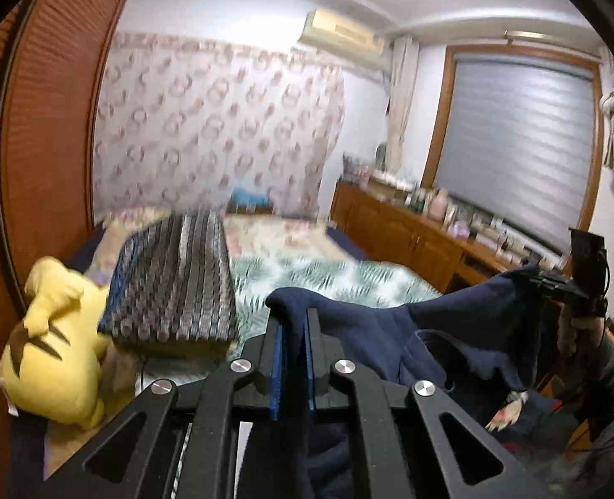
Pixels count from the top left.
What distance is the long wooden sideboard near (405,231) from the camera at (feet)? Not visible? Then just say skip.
5.9 ft.
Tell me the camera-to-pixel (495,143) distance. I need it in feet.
4.8 ft.
